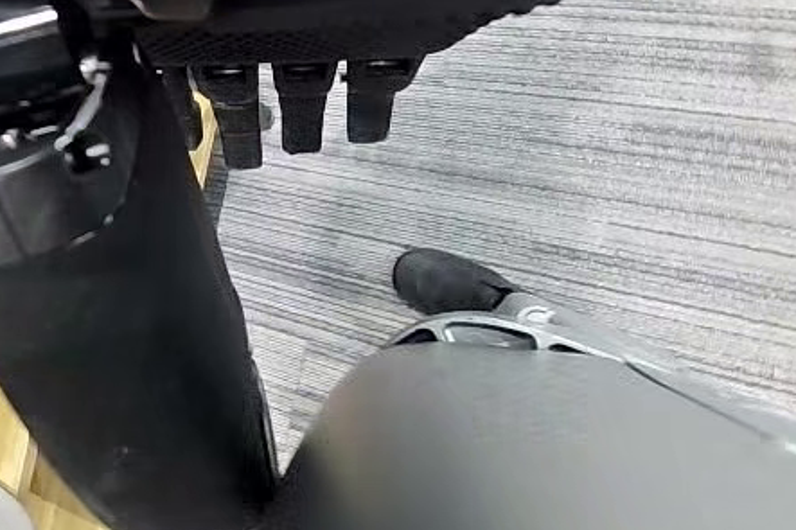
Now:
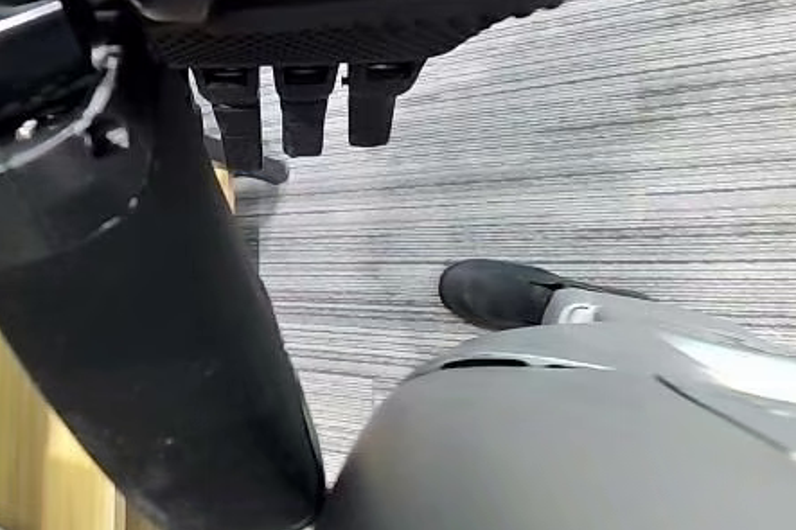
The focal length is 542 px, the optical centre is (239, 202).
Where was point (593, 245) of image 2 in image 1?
[547, 259]
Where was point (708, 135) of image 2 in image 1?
[681, 180]
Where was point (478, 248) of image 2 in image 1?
[440, 239]
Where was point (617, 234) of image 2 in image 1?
[571, 253]
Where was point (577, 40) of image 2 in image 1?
[587, 58]
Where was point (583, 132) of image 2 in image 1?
[567, 149]
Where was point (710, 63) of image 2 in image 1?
[702, 112]
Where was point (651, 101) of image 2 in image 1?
[638, 135]
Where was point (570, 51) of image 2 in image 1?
[577, 67]
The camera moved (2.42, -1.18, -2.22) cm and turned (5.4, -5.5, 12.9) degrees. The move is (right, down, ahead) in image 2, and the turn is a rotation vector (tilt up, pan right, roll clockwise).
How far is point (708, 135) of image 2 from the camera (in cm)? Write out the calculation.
Match in image 1: (681, 180)
Lens distortion: small
Corrected for the turn = (681, 180) rotated by (-5.4, 5.5, -12.9) degrees = (758, 119)
Disparity in x = 758 - 708 = 50 px
Pixels from centre = 758 - 239 = 519 px
Depth = (focal length × move right - pixels from centre × move ahead) / disparity = (542 × 2.42 - 519 × (-2.22)) / 50 = (1311.64 - (-1152.18)) / 50 = 2463.82 / 50 = 49.3 cm
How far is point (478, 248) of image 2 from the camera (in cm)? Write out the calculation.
Match in image 1: (440, 239)
Lens distortion: small
Corrected for the turn = (440, 239) rotated by (-5.4, 5.5, -12.9) degrees = (512, 239)
Disparity in x = 512 - 478 = 34 px
Pixels from centre = 512 - 239 = 273 px
Depth = (focal length × move right - pixels from centre × move ahead) / disparity = (542 × 2.42 - 273 × (-2.22)) / 34 = (1311.64 - (-606.06)) / 34 = 1917.7 / 34 = 56.4 cm
